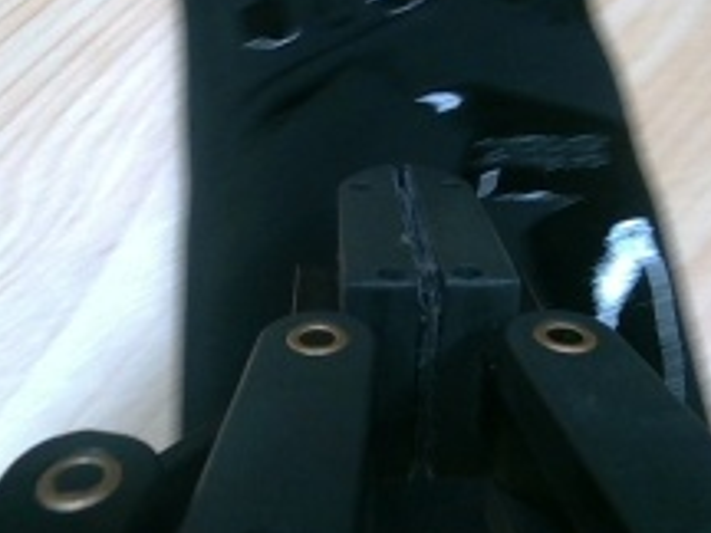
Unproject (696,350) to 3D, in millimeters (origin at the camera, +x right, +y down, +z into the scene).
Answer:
(70, 17, 147)

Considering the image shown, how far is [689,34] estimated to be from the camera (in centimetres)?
17.8

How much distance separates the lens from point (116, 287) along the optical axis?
0.14m

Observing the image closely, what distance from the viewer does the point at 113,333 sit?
0.14m

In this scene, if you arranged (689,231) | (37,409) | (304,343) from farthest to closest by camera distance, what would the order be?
1. (689,231)
2. (37,409)
3. (304,343)

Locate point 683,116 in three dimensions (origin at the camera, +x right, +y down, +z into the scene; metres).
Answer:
(0.078, -0.036, 0.169)

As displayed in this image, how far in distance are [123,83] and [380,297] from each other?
106 mm

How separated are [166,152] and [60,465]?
10.6cm

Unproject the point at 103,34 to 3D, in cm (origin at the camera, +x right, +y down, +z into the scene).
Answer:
(-6.0, -5.5, 16.6)

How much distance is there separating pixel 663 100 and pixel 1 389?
15.9cm

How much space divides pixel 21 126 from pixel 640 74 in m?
0.14

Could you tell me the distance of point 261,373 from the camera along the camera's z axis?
0.07 metres

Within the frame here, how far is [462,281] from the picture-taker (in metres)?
0.08

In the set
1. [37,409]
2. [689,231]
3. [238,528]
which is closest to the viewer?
[238,528]

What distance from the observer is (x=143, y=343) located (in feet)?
0.47

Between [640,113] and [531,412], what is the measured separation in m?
0.12

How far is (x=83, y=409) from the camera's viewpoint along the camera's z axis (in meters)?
0.14

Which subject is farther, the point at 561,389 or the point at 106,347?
the point at 106,347

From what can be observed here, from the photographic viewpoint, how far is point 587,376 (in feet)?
0.23

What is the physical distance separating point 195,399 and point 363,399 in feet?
0.24

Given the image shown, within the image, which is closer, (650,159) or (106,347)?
(106,347)

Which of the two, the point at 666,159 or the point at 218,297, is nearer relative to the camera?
the point at 218,297

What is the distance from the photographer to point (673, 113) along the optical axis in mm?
169
